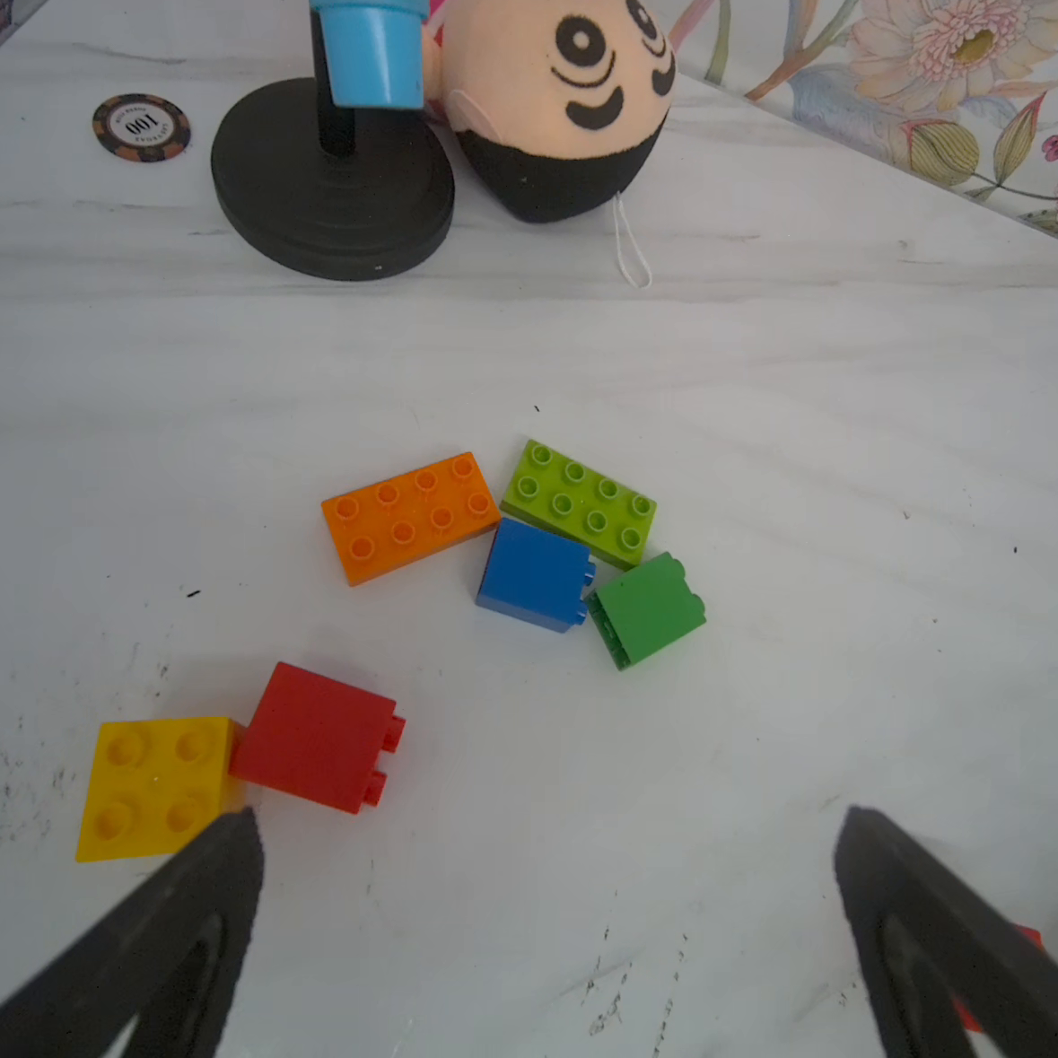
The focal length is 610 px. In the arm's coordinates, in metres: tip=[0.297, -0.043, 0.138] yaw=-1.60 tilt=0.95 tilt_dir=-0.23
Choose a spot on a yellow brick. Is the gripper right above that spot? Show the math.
Yellow brick: pixel (161, 786)
Going straight down, the gripper lands at: (455, 832)
Error right in the image ~ -0.082 m
Error up in the image ~ 0.012 m
Image right, in the arm's axes = (cos(yaw), sin(yaw)) = (cos(-1.60), sin(-1.60)) = (-0.029, -1.000)
Image up, in the arm's axes = (-sin(yaw), cos(yaw)) = (1.000, -0.029)
Move = error right * image right + error up * image up = -0.082 * (-0.029, -1.000) + 0.012 * (1.000, -0.029) = (0.014, 0.082) m
New position = tip + move = (0.297, -0.043) + (0.014, 0.082) = (0.311, 0.039) m
Length of the move = sqrt(0.014**2 + 0.082**2) = 0.083 m
Lined up (within 0.02 m)? 0.083 >= 0.02, so no
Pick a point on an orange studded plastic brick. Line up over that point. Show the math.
Orange studded plastic brick: pixel (425, 510)
Going straight down, the gripper lands at: (455, 832)
Error right in the image ~ -0.020 m
Error up in the image ~ 0.106 m
Image right, in the arm's axes = (cos(yaw), sin(yaw)) = (cos(-1.60), sin(-1.60)) = (-0.029, -1.000)
Image up, in the arm's axes = (-sin(yaw), cos(yaw)) = (1.000, -0.029)
Move = error right * image right + error up * image up = -0.020 * (-0.029, -1.000) + 0.106 * (1.000, -0.029) = (0.107, 0.017) m
New position = tip + move = (0.297, -0.043) + (0.107, 0.017) = (0.404, -0.026) m
Length of the move = sqrt(0.107**2 + 0.017**2) = 0.108 m
Lined up before the move (within 0.02 m)? 0.108 >= 0.02, so no
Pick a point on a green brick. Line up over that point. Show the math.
Green brick: pixel (563, 499)
Going straight down, the gripper lands at: (455, 832)
Error right in the image ~ 0.036 m
Error up in the image ~ 0.117 m
Image right, in the arm's axes = (cos(yaw), sin(yaw)) = (cos(-1.60), sin(-1.60)) = (-0.029, -1.000)
Image up, in the arm's axes = (-sin(yaw), cos(yaw)) = (1.000, -0.029)
Move = error right * image right + error up * image up = 0.036 * (-0.029, -1.000) + 0.117 * (1.000, -0.029) = (0.116, -0.039) m
New position = tip + move = (0.297, -0.043) + (0.116, -0.039) = (0.413, -0.082) m
Length of the move = sqrt(0.116**2 + (-0.039)**2) = 0.122 m
Lined up before the move (within 0.02 m)? 0.122 >= 0.02, so no
